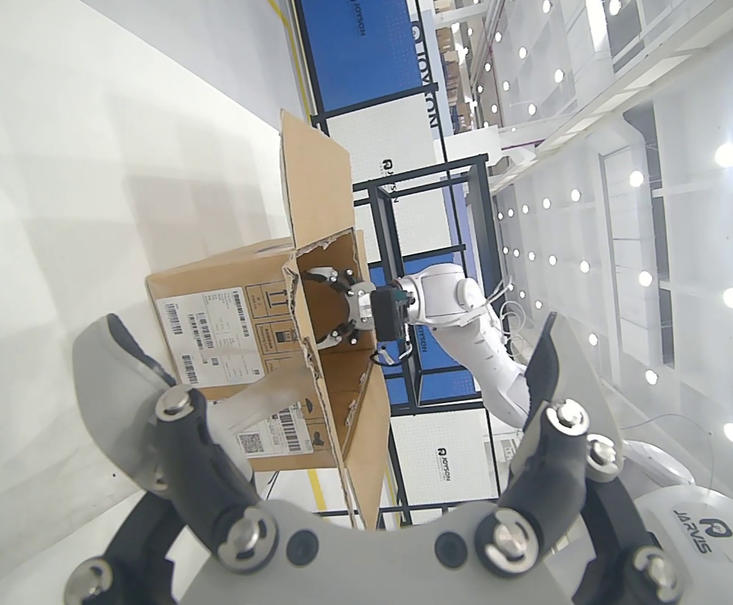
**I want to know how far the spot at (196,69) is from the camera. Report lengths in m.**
1.61 meters.

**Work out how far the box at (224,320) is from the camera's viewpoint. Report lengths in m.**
0.34 meters.

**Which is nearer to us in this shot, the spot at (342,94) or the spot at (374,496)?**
The spot at (374,496).

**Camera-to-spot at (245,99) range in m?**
2.05 meters.

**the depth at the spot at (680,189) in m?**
3.54 meters.

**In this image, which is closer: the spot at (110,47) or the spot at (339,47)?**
The spot at (110,47).

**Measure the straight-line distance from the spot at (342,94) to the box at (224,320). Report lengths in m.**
3.36 meters.

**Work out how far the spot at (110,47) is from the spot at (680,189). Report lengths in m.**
5.00 meters.

